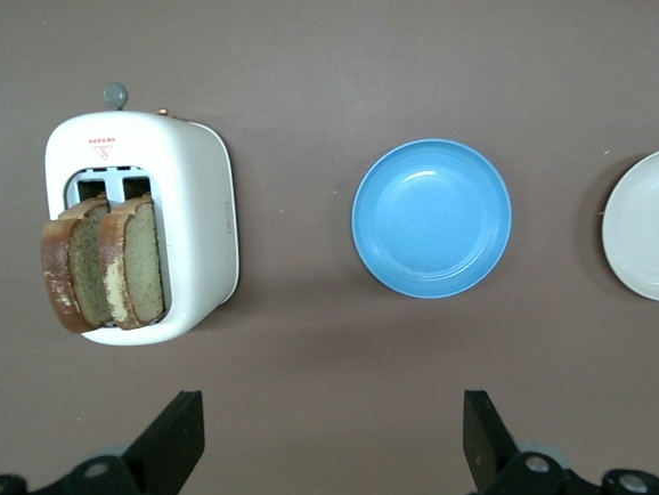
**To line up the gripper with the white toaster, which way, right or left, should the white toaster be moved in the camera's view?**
right

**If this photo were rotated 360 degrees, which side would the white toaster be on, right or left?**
left

